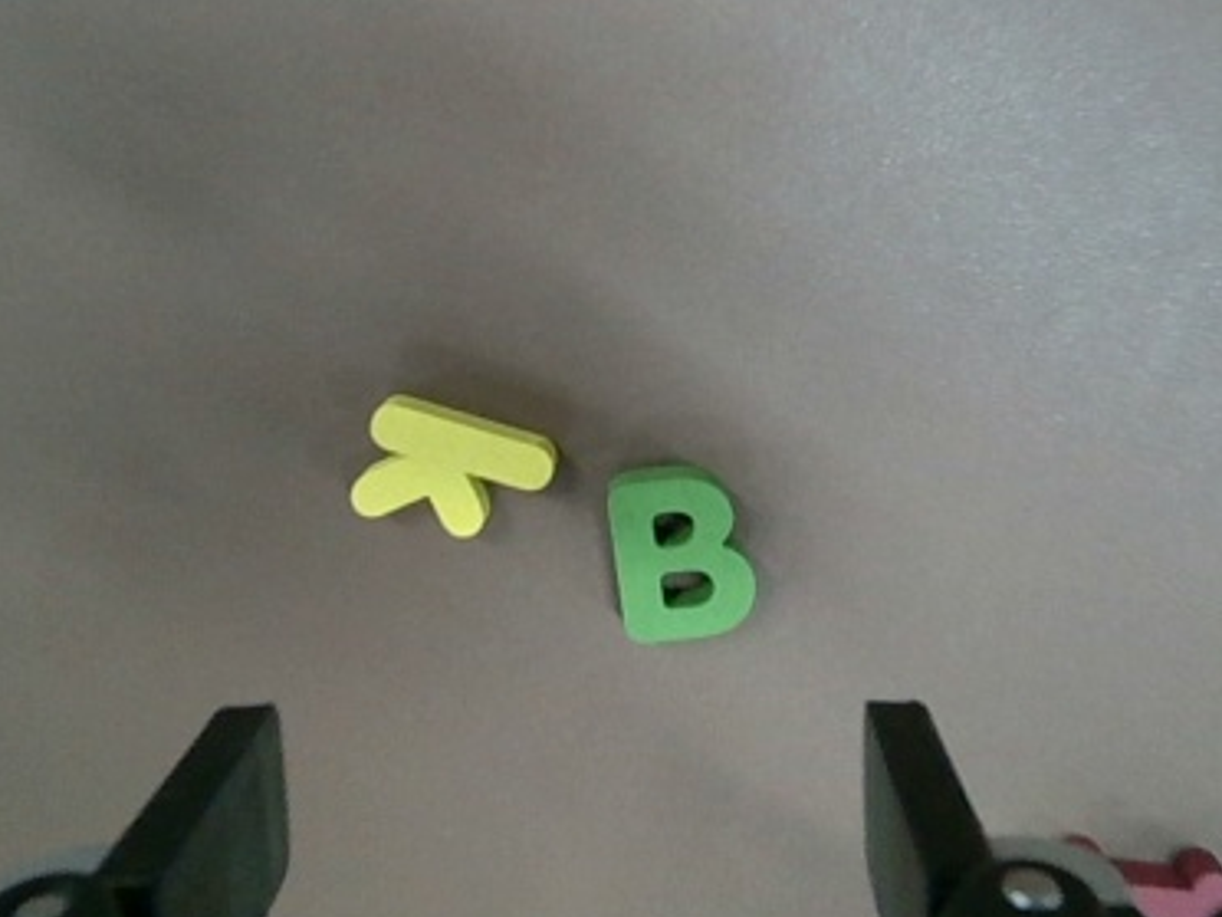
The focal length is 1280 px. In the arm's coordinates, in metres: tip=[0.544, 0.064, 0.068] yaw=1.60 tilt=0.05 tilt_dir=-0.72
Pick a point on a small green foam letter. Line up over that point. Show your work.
Small green foam letter: at (684, 576)
Spot straight below the gripper: (607, 557)
Error right in the image ≈ 0.015 m
Error up in the image ≈ -0.006 m
Image right, in the arm's axes = (cos(yaw), sin(yaw)) = (cos(1.60), sin(1.60)) = (-0.029, 1.000)
Image up, in the arm's axes = (-sin(yaw), cos(yaw)) = (-1.000, -0.029)
Move = error right × image right + error up × image up = 0.015 × (-0.029, 1.000) + (-0.006) × (-1.000, -0.029) = (0.006, 0.015) m
Goal = tip + move = (0.544, 0.064) + (0.006, 0.015) = (0.550, 0.079) m
Distance to move = √(0.006² + 0.015²) = 0.016 m
Lined up already (within 0.02 m)? 0.016 < 0.02, so yes
